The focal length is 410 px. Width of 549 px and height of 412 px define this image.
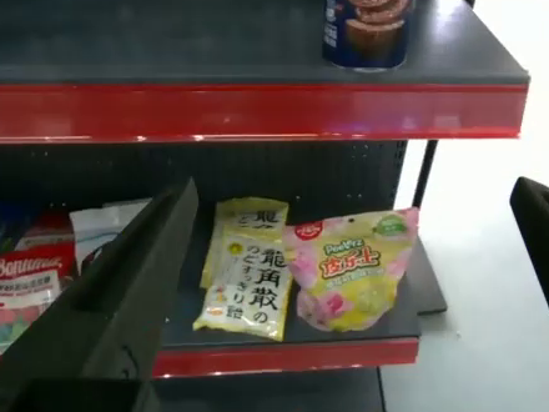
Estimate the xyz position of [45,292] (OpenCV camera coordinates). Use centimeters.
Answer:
(-32.8, 12.6, 63.5)

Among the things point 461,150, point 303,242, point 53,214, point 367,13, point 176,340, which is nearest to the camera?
point 367,13

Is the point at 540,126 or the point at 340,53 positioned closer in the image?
the point at 340,53

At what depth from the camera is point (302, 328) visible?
618 millimetres

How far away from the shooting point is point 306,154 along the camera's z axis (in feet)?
2.40

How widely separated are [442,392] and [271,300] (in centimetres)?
62.7

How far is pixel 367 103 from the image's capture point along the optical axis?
0.29 metres

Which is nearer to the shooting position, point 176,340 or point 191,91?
point 191,91

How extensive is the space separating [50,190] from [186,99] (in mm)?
612

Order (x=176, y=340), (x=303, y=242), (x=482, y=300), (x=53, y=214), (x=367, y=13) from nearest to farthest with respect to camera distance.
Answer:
(x=367, y=13)
(x=303, y=242)
(x=176, y=340)
(x=53, y=214)
(x=482, y=300)

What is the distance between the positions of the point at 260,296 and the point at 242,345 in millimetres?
75

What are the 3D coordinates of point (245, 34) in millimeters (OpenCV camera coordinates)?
(-23, -142, 344)

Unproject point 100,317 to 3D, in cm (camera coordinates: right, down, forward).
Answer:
(-3.1, 2.0, 7.9)

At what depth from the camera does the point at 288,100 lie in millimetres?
284

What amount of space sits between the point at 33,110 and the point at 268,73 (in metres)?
0.16

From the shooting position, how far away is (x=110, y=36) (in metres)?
0.34

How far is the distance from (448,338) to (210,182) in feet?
2.54

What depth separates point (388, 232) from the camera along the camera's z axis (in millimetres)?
510

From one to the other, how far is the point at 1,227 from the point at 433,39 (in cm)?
74.2

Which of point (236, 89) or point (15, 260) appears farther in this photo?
point (15, 260)

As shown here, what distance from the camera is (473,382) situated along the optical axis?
0.99 meters

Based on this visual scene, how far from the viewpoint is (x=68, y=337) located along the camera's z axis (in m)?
0.07

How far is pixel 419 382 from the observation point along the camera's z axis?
991 mm
